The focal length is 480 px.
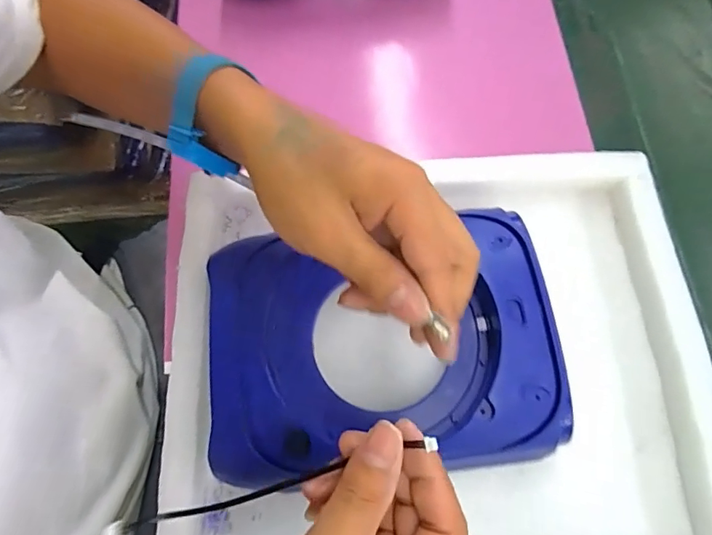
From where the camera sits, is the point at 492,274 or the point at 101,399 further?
the point at 101,399

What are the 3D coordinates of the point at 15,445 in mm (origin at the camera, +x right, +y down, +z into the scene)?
(-232, 120, 338)

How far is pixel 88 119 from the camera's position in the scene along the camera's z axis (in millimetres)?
451

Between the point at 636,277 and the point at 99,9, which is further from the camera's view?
the point at 636,277

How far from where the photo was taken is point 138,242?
1.744 ft

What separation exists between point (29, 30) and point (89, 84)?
0.145 feet

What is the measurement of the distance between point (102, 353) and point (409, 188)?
30.9 cm

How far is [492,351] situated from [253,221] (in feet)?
0.685

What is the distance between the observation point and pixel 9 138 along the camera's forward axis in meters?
0.627

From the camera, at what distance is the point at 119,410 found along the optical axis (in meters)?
0.391

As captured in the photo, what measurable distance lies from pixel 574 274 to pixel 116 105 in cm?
36.8

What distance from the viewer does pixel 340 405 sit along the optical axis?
31.9 cm

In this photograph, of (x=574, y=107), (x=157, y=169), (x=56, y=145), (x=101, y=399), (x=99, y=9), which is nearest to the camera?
(x=99, y=9)

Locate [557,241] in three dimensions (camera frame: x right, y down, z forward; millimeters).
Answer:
(161, -22, 379)

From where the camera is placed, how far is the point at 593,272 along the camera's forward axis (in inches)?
14.67

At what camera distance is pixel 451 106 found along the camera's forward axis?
0.476 meters

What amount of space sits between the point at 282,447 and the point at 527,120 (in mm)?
368

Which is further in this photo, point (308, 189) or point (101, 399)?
point (101, 399)

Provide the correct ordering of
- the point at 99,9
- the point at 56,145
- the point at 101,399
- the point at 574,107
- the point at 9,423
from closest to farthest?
the point at 99,9 → the point at 9,423 → the point at 101,399 → the point at 574,107 → the point at 56,145

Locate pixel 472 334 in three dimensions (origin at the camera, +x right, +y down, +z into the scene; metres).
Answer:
(0.080, 0.044, 0.331)

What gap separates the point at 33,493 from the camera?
0.337 metres

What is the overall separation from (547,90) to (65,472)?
51.0 centimetres

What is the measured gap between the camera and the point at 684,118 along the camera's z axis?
44.5cm
